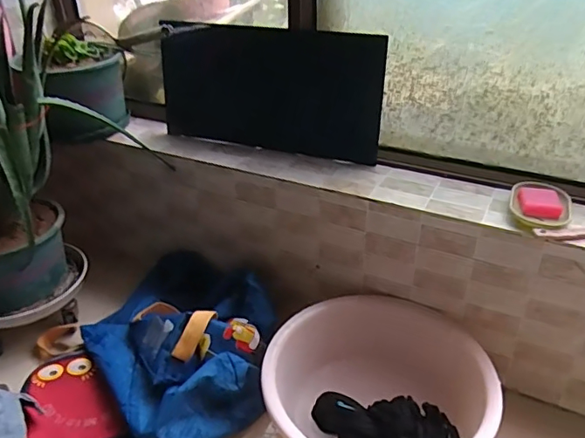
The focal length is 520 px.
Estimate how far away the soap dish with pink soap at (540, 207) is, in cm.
88.8
